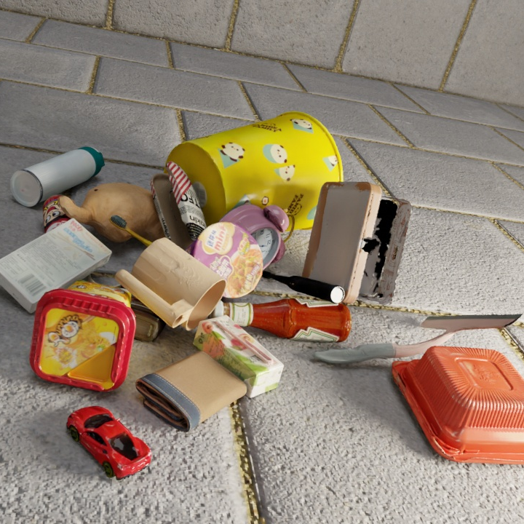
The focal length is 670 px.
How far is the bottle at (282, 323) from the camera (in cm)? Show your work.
Edges: (214, 312), (351, 324)
Physical size parallel to the image plane ≈ 19.8 cm
Size in the image = √((351 - 214)² + (324 - 312)²) = 138 px
Distance from the camera = focal length × physical size / size in the image = 670 × 19.8 / 138 = 96.1 cm
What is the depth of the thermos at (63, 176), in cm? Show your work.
Edges: (11, 194), (104, 159)
Physical size parallel to the image plane ≈ 18.6 cm
Size in the image = √((104 - 11)² + (194 - 159)²) = 99 px
Distance from the camera = focal length × physical size / size in the image = 670 × 18.6 / 99 = 125.9 cm
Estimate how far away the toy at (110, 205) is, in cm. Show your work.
Edges: (63, 212), (155, 208)
Physical size parallel to the image plane ≈ 15.4 cm
Size in the image = √((155 - 63)² + (212 - 208)²) = 92 px
Distance from the camera = focal length × physical size / size in the image = 670 × 15.4 / 92 = 112.2 cm
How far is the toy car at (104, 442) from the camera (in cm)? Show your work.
Edges: (80, 409), (137, 472)
Physical size parallel to the image plane ≈ 9.1 cm
Size in the image = √((137 - 80)² + (472 - 409)²) = 85 px
Distance from the camera = focal length × physical size / size in the image = 670 × 9.1 / 85 = 71.7 cm
